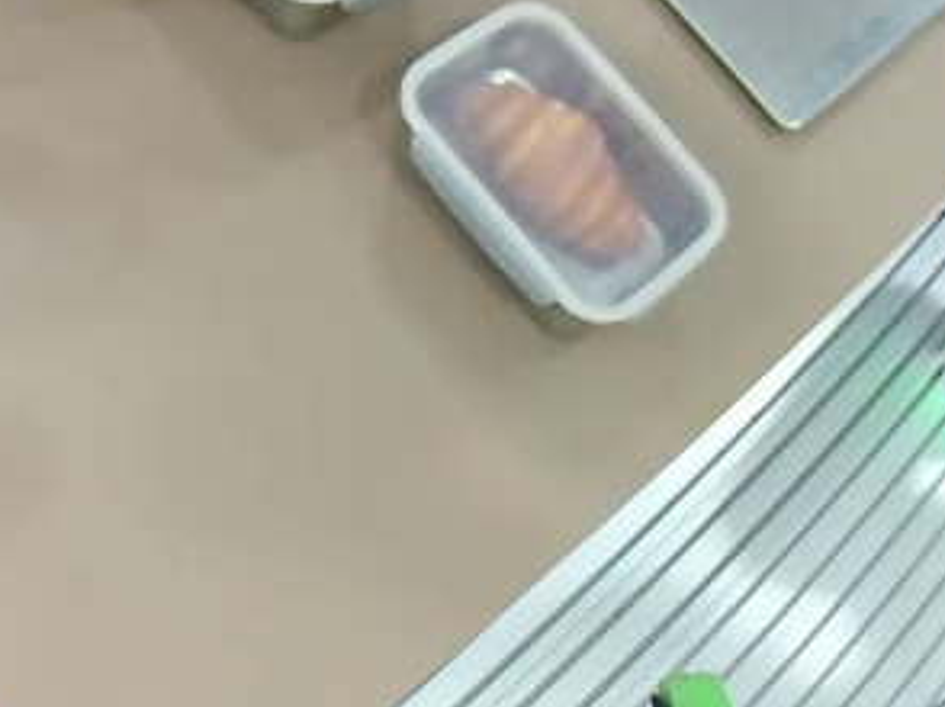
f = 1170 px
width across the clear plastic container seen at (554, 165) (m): 0.196
